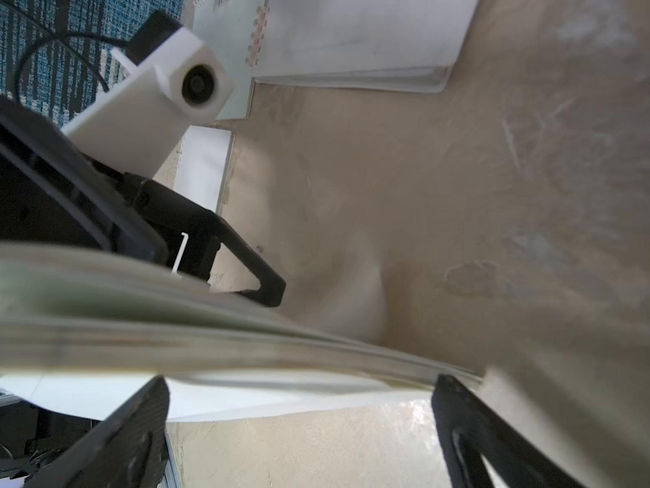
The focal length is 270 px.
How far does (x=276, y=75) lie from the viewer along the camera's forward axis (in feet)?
0.705

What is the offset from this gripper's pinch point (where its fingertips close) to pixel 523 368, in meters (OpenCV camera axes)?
(0.080, -0.008, 0.011)

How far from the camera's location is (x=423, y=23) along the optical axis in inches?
5.18

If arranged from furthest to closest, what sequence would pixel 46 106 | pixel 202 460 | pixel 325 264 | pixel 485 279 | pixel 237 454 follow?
pixel 46 106 > pixel 202 460 > pixel 237 454 > pixel 325 264 > pixel 485 279

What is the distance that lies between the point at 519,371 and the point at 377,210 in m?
0.087

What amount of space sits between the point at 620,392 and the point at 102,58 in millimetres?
699

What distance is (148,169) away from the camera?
14.3 cm

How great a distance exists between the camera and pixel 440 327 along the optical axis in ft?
0.415

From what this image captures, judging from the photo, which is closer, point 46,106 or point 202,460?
point 202,460

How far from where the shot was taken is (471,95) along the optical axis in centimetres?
12.4

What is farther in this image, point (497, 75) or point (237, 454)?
point (237, 454)

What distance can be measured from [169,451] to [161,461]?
2.4cm

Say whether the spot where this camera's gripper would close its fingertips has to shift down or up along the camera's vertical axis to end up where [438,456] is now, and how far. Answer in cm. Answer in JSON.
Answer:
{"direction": "down", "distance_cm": 3.6}

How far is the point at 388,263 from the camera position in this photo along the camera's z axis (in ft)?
0.481

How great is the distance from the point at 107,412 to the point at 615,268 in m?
0.211

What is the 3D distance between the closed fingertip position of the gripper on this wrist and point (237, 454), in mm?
201

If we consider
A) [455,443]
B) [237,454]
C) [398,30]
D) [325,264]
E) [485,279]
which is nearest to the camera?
[455,443]

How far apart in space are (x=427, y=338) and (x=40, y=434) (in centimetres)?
47.3

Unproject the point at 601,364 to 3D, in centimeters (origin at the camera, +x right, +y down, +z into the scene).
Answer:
(8.5, 3.5, 9.4)

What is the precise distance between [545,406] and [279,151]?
205 millimetres

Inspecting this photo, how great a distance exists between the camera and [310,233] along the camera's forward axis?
7.42 inches

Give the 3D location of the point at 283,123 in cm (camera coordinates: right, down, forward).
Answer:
(-3.4, -9.0, 21.8)

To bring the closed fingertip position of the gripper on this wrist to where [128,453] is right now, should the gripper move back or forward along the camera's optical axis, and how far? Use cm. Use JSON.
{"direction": "back", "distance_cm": 2.3}

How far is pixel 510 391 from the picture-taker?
0.356 ft

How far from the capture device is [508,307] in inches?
4.36

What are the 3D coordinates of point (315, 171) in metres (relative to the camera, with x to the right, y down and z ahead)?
(-0.007, -0.046, 0.189)

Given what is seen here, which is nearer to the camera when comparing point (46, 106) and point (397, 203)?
point (397, 203)
